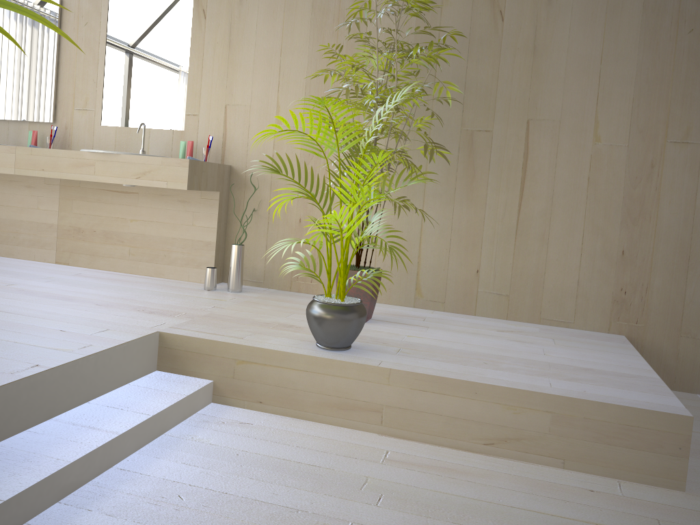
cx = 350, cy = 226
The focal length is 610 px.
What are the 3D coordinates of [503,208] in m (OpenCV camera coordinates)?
(0.89, -0.10, 3.52)

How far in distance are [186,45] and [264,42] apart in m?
0.57

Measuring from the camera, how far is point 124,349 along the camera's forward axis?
7.75ft

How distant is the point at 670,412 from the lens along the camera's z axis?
208 centimetres

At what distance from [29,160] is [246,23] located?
62.9 inches

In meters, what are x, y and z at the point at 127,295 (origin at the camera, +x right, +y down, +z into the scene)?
(-1.21, 0.38, 3.30)

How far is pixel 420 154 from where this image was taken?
363 centimetres

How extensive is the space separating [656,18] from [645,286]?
1.46 m

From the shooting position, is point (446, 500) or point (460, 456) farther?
point (460, 456)

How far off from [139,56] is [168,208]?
1.09m

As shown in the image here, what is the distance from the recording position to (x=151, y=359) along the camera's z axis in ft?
8.38

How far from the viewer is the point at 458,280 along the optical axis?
3.60 m

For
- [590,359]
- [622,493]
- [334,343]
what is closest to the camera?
[622,493]

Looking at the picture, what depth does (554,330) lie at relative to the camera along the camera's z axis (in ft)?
11.0

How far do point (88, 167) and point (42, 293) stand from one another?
2.75 ft

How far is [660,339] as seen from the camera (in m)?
3.32

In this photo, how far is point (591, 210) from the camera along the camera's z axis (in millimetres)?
3391

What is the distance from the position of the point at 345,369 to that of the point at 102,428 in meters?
0.89

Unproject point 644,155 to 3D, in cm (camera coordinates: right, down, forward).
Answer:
(161, -39, 331)

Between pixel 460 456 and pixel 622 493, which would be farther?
pixel 460 456

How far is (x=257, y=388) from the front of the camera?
248 cm

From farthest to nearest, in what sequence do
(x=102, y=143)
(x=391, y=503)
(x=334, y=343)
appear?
(x=102, y=143)
(x=334, y=343)
(x=391, y=503)

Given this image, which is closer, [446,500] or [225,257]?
[446,500]
